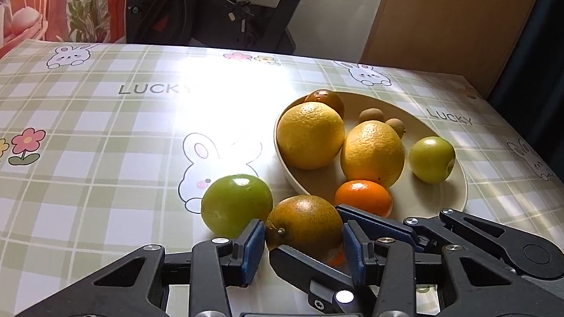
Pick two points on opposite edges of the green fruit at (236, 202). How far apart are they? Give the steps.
True size ≈ 4.8 cm
Endpoints: (204, 222), (266, 184)
Size in the image = √((266 - 204)² + (222 - 184)²) = 73 px
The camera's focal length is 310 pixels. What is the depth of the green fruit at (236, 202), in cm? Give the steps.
Distance from the camera = focal length × true size / size in the image = 310 × 4.8 / 73 = 20.4 cm
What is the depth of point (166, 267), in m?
0.089
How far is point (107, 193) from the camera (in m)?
0.207
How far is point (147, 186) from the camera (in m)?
0.223
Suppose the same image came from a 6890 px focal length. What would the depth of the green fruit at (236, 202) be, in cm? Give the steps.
Distance from the camera = focal length × true size / size in the image = 6890 × 4.8 / 73 = 453.0 cm
